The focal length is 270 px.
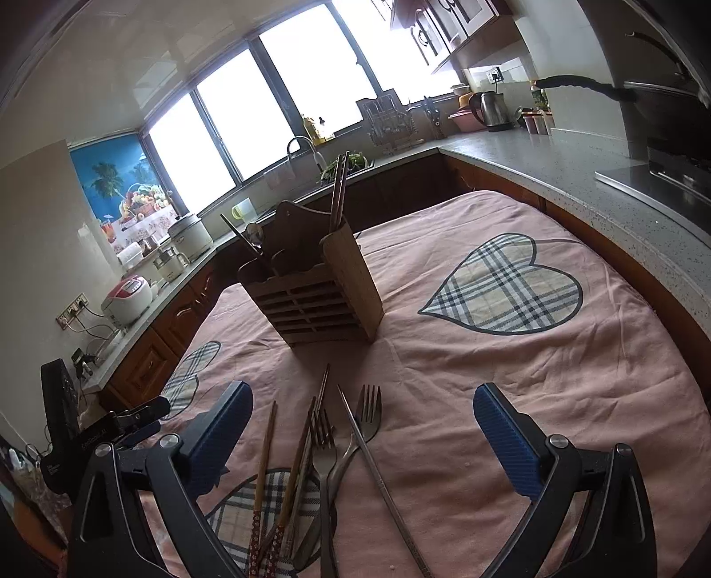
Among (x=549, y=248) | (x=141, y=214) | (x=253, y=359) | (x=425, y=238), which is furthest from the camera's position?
(x=141, y=214)

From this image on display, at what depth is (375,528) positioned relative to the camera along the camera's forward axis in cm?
15.4

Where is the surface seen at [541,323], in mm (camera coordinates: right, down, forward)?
(177, 18, 227)

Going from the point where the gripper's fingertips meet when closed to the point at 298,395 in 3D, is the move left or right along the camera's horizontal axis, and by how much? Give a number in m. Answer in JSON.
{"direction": "left", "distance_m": 0.074}

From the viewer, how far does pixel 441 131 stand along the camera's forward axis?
1.379 meters

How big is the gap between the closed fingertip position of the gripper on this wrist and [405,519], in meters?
0.125

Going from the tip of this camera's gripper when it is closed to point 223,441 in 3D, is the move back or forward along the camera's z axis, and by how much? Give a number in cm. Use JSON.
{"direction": "back", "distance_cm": 4.8}

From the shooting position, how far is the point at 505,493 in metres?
0.132

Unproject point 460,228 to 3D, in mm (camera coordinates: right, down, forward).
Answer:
(181, -139, 464)

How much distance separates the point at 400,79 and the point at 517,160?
1603 mm

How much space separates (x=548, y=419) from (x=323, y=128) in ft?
6.635

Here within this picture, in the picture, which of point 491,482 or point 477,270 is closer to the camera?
point 491,482

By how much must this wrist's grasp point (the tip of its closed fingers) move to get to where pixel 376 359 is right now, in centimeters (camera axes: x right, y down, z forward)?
(1.6, 2.4, 17.6)

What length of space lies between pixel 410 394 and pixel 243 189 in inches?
82.79

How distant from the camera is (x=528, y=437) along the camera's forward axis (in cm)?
6.8

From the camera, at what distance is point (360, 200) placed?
134.2 cm

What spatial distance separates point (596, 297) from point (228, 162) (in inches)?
96.77

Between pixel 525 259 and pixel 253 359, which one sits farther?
pixel 253 359

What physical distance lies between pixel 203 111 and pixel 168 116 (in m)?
0.444

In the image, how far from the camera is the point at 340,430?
24.3 centimetres

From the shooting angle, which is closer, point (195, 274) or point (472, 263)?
point (472, 263)

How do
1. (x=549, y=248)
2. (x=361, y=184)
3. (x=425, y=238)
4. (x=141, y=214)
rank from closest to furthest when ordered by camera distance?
1. (x=549, y=248)
2. (x=425, y=238)
3. (x=361, y=184)
4. (x=141, y=214)

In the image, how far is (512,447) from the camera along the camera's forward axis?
0.072 meters

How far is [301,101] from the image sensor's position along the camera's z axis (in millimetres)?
1618

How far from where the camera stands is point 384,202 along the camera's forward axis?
4.399ft

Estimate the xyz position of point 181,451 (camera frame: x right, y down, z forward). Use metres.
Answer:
(-0.055, 0.045, 0.061)

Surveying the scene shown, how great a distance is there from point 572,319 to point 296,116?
85.50 inches
